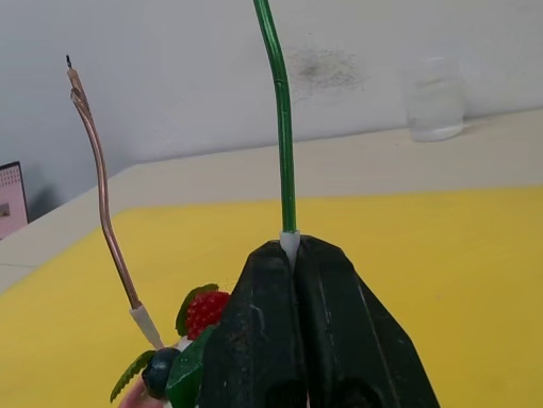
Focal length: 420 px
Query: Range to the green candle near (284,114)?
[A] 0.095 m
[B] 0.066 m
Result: [A] 0.095 m
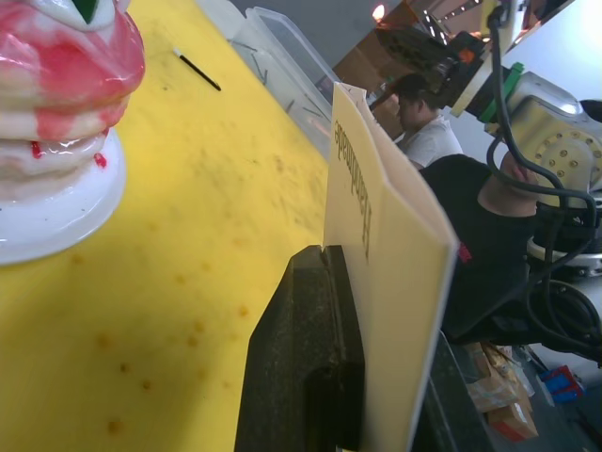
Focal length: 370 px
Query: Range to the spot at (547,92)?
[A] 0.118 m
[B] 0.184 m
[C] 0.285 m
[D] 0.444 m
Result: [C] 0.285 m
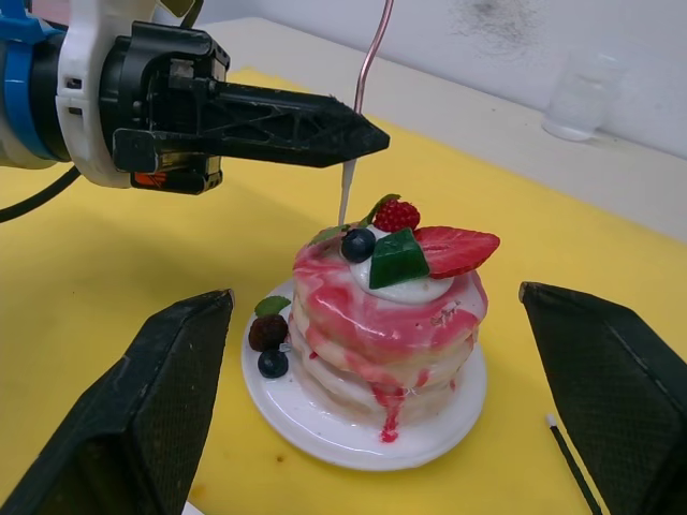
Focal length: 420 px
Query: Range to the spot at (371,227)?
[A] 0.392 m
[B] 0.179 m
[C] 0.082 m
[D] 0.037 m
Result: [B] 0.179 m
